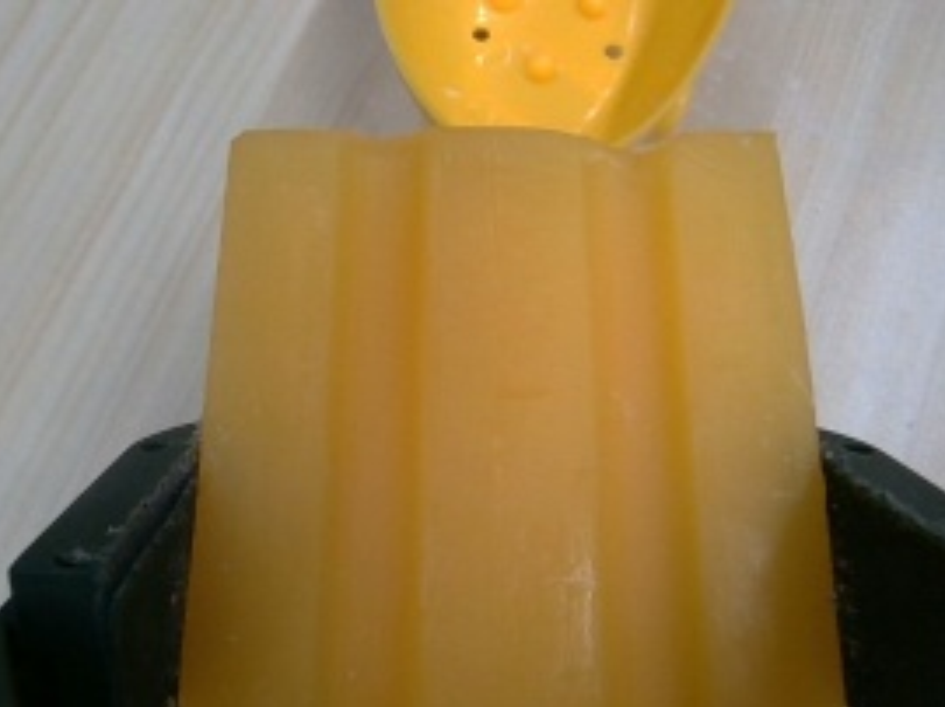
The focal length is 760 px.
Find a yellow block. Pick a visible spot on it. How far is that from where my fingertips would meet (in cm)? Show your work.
Where the fingertips would meet: at (492, 470), depth ~ 11.4 cm
Yellow block: at (512, 645), depth ~ 7.5 cm
Ahead = object depth - fingertip depth = 7.5 - 11.4 = -3.9 cm
Right of the fingertips ~ -0.1 cm
Down from the fingertips ~ 1.5 cm
Distance = sqrt(ahead**2 + right**2 + down**2) = sqrt((-3.9)**2 + (-0.1)**2 + 1.5**2) = 4.2 cm
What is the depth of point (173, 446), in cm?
8.6
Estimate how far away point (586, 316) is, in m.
0.083
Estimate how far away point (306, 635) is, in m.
0.077
